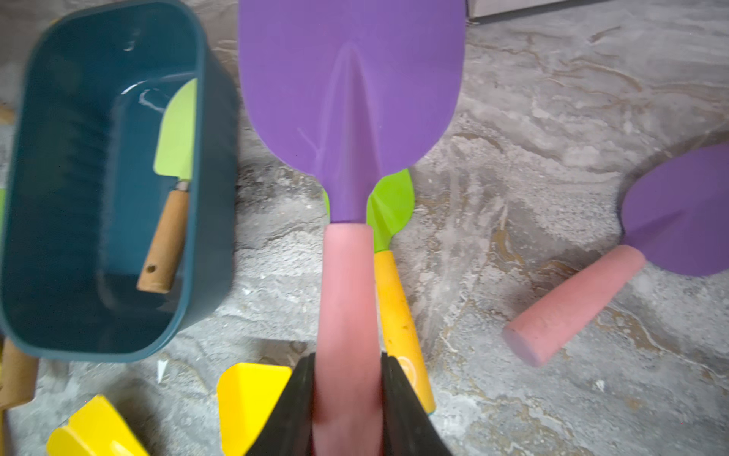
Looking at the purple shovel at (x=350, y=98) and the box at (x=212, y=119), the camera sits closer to the purple shovel.
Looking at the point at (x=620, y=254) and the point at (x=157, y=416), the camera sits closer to the point at (x=620, y=254).
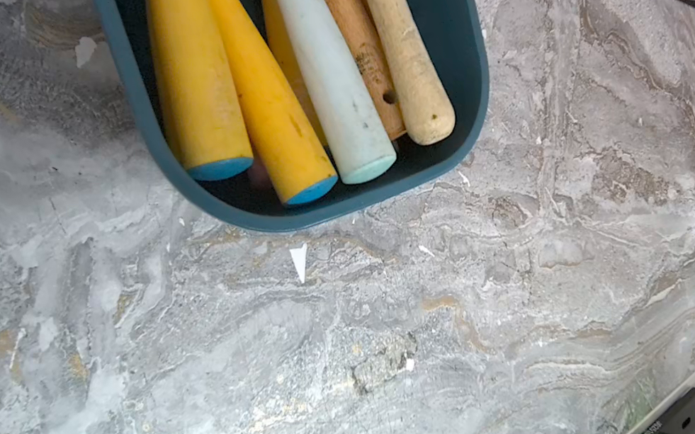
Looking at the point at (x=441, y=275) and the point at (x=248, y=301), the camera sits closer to the point at (x=248, y=301).
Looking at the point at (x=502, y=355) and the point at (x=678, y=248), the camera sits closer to the point at (x=502, y=355).
